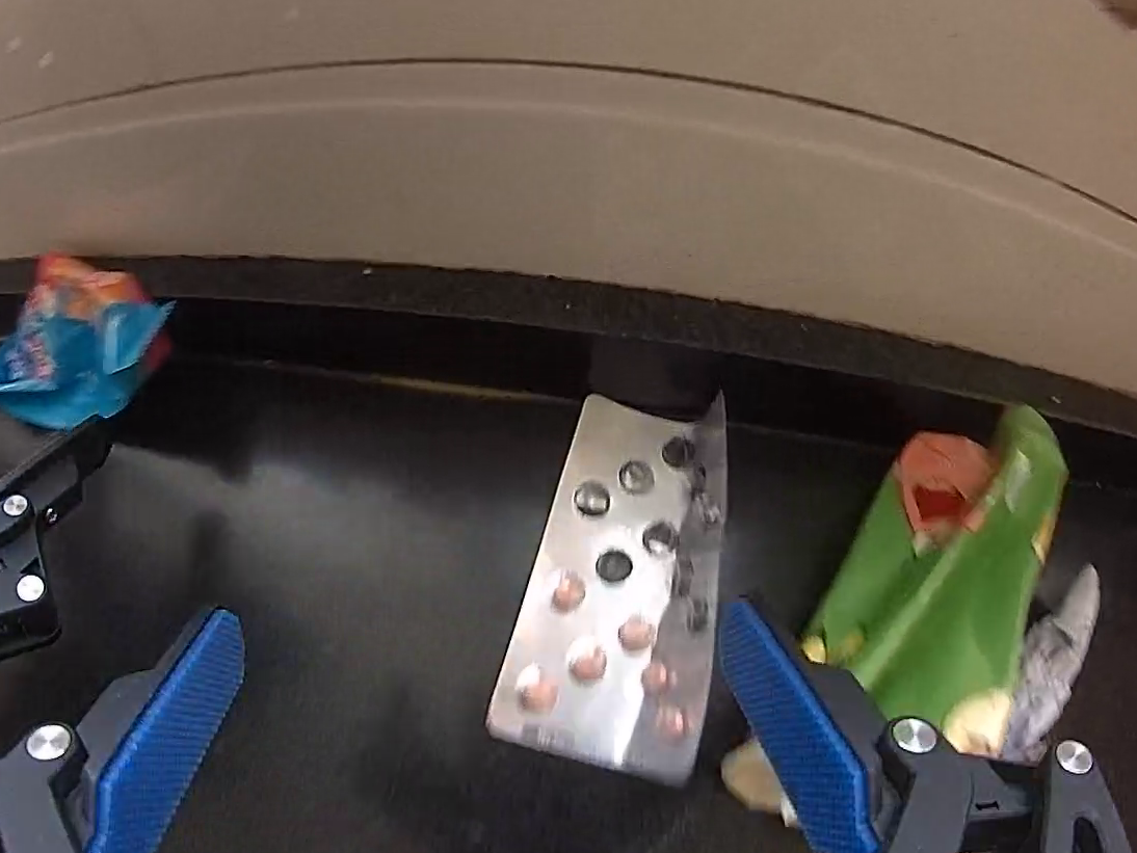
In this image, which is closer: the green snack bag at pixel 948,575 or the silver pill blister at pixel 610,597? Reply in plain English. Looking at the green snack bag at pixel 948,575 and the silver pill blister at pixel 610,597, the camera sits closer to the green snack bag.
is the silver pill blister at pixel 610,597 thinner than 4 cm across nope
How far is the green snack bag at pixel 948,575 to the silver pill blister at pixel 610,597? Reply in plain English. The silver pill blister at pixel 610,597 lies at a distance from the green snack bag at pixel 948,575 of about 9.5 cm.
